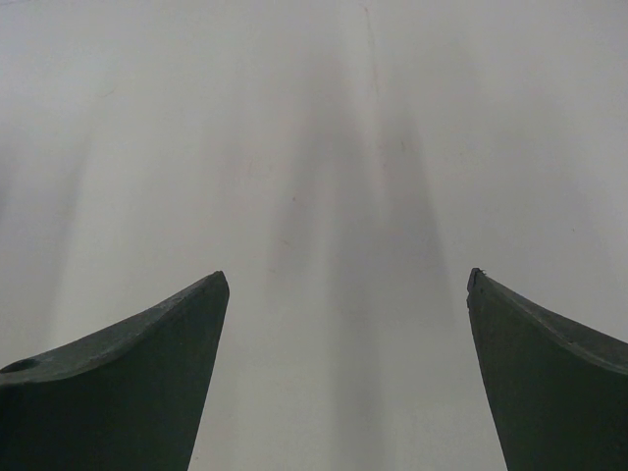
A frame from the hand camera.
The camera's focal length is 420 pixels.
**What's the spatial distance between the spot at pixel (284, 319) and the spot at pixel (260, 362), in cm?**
2.6 centimeters

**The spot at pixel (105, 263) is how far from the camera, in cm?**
27.5 centimeters

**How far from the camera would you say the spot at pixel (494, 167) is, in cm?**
26.2 centimeters

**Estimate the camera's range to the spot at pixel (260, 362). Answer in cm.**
22.7 centimeters

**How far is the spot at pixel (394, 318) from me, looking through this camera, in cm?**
22.6 centimeters

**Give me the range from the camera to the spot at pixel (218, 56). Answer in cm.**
36.0 centimeters

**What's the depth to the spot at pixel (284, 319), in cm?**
23.6 centimeters

